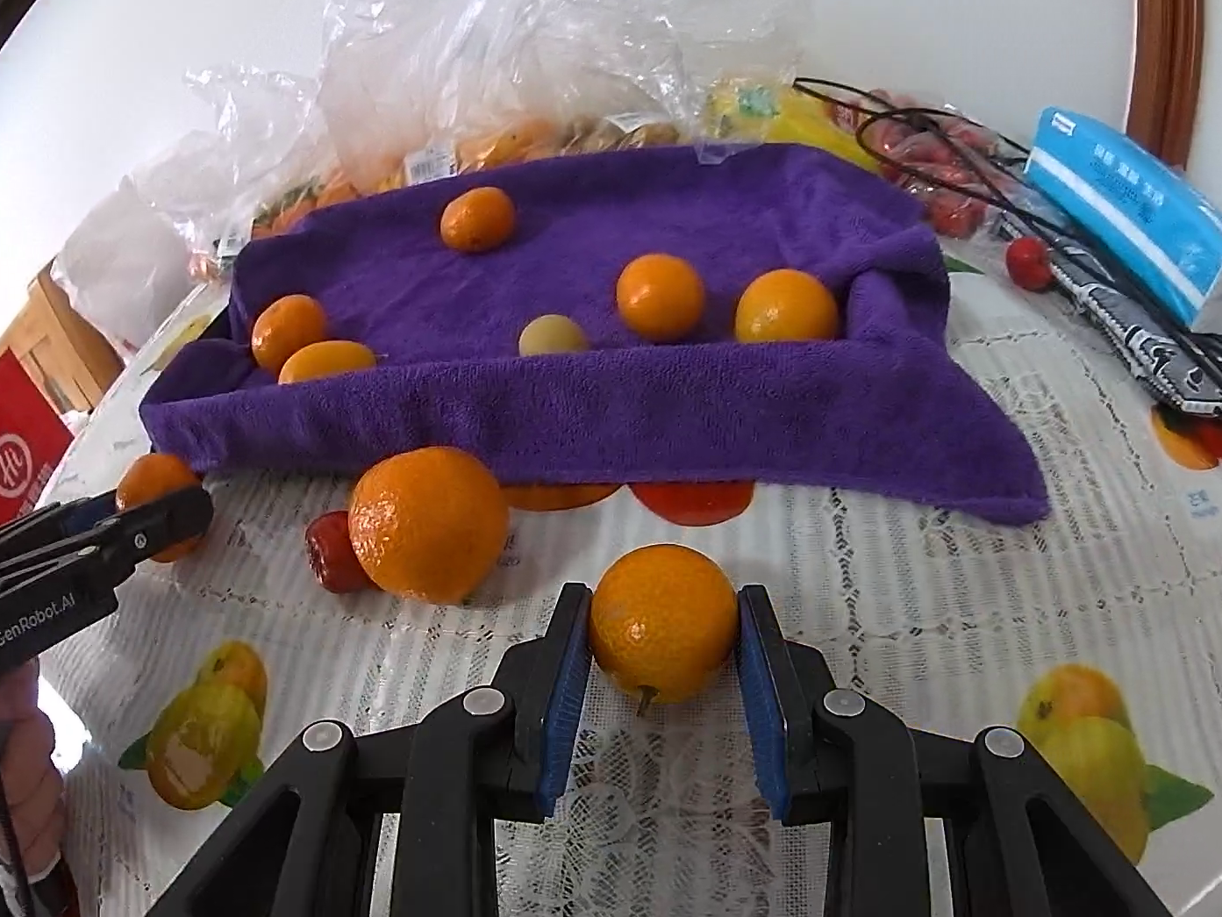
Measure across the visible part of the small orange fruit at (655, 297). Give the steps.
True size ≈ 3.1 cm
Edges: (617, 297), (704, 297)
Apparent size = 704 − 617 = 87 px
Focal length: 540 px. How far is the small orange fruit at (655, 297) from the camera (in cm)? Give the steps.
Depth = focal length × true size / apparent size = 540 × 3.1 / 87 = 19.2 cm
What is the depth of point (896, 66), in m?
0.344
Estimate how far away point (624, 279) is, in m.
0.186
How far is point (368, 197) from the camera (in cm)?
29.1
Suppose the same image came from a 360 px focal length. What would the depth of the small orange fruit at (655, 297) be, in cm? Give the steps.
Depth = focal length × true size / apparent size = 360 × 3.1 / 87 = 12.8 cm
